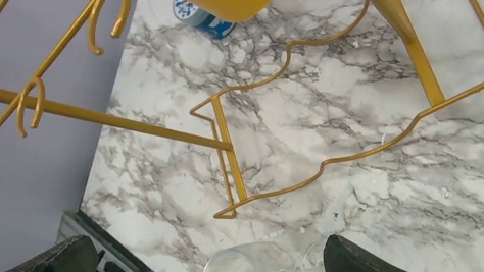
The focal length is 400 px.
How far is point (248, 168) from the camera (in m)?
0.542
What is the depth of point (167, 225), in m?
0.640
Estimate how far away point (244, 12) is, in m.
0.323
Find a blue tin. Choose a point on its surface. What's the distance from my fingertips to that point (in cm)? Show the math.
Where the fingertips would meet: pixel (206, 246), depth ≈ 14.9 cm
Blue tin: pixel (195, 17), depth ≈ 53.5 cm
Forward = object depth - fingertip depth = 53.5 - 14.9 = 38.6 cm
Right of the fingertips ≈ -3.1 cm
Down from the fingertips ≈ -25.7 cm
Straight-line distance = sqrt(forward^2 + right^2 + down^2) = sqrt(38.6^2 + (-3.1)^2 + (-25.7)^2) = 46.5 cm
